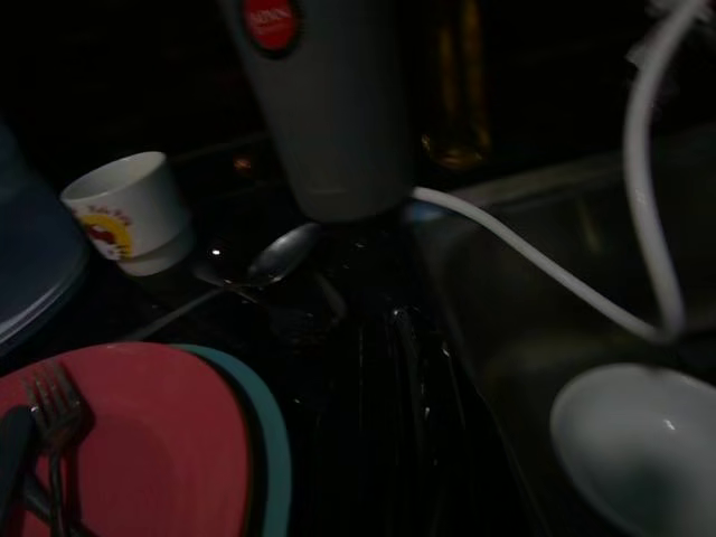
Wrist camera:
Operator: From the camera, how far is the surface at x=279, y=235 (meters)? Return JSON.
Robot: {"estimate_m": 0.371}
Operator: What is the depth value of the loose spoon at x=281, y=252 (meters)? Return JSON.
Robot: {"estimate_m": 0.336}
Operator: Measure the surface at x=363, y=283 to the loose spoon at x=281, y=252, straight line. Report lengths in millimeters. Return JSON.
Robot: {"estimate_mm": 72}
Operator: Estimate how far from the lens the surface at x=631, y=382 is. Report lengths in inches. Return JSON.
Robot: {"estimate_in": 15.3}
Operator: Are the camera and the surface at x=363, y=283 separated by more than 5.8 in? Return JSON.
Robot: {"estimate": true}
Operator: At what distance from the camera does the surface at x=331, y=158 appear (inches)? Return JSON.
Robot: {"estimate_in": 13.2}
